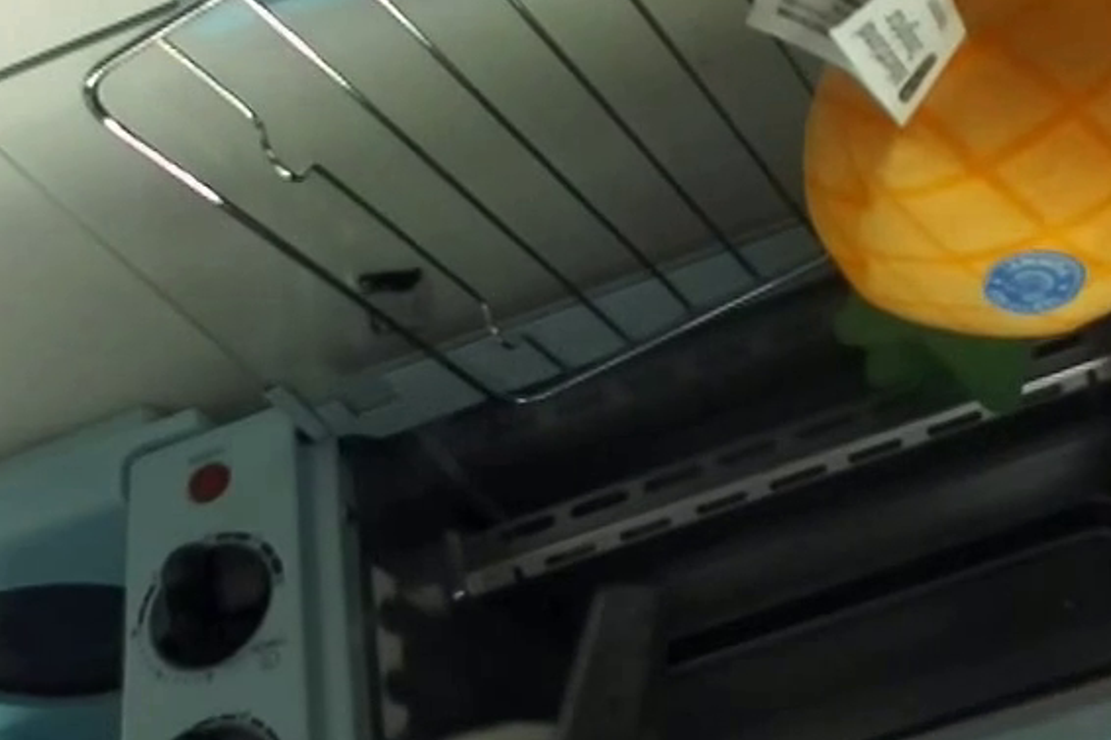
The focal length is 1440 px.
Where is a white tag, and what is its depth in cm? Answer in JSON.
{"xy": [896, 40], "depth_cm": 23.3}
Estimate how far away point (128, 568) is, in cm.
40.4
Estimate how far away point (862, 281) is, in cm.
30.2
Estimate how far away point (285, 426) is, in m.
0.414
